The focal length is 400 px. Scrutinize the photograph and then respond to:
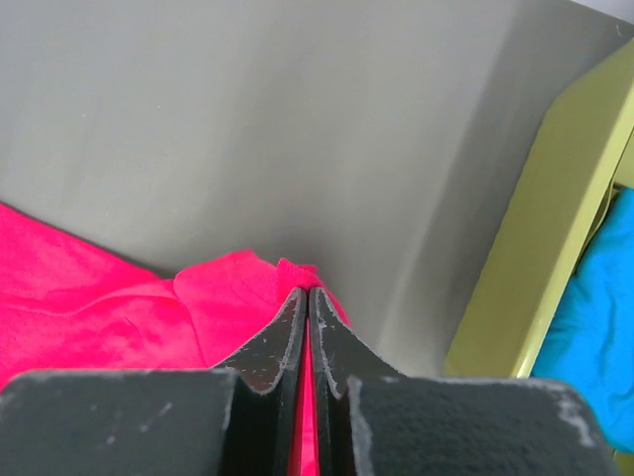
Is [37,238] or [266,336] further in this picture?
[37,238]

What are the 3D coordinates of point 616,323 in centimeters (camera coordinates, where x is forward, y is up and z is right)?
(33.2, -7.3, 25.6)

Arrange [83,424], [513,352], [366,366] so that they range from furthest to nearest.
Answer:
1. [513,352]
2. [366,366]
3. [83,424]

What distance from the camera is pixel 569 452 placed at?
0.098ft

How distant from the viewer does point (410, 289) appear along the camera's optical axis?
1.244ft

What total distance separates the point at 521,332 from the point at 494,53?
10.78 inches

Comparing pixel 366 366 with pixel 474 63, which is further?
pixel 474 63

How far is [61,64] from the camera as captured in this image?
383 millimetres

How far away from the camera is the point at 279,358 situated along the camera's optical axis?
3.27 inches

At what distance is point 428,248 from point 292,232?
131 mm

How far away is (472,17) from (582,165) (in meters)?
0.211

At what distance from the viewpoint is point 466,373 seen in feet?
1.007

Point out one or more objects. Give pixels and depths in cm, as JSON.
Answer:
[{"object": "blue cloth", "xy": [600, 329], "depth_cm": 33.5}, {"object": "red cloth", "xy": [96, 310], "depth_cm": 38.2}, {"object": "tub wall", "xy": [540, 239], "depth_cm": 26.2}]

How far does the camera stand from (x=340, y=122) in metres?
0.378

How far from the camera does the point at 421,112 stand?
375mm

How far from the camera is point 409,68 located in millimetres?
375

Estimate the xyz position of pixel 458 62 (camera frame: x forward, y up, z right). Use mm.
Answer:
(373, 167, 134)

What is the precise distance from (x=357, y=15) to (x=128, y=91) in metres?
0.232
